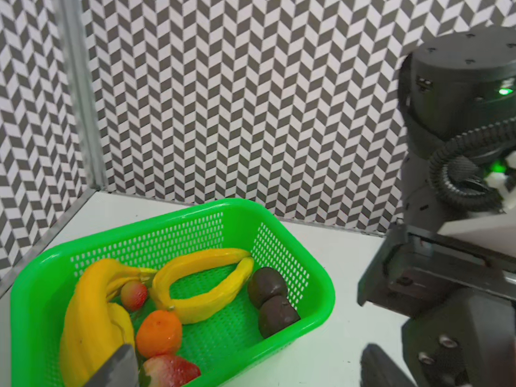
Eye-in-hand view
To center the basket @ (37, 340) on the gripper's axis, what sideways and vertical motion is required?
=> 23.0 cm left, then 22.0 cm down.
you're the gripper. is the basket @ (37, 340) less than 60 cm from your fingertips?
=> Yes.
